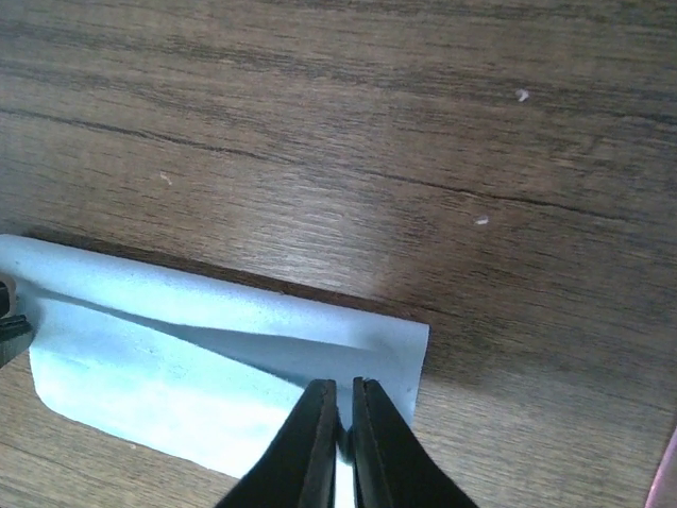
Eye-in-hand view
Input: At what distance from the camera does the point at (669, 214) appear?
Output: Depth: 8.5 cm.
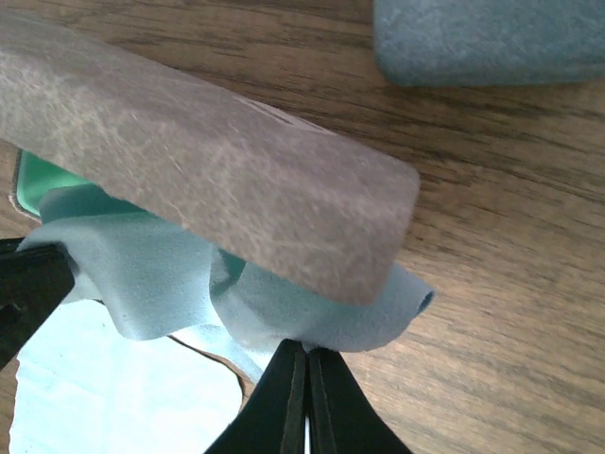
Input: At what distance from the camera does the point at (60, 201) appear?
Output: Depth: 10.6 cm.
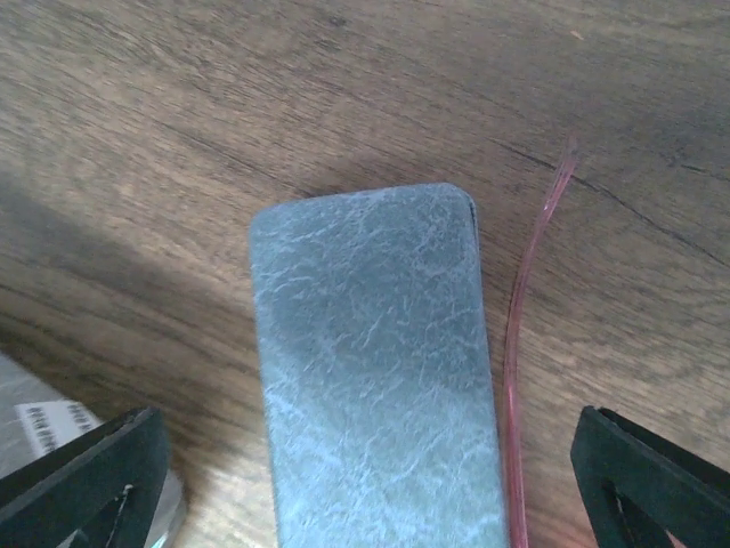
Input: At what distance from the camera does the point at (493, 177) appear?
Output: Depth: 15.4 cm.
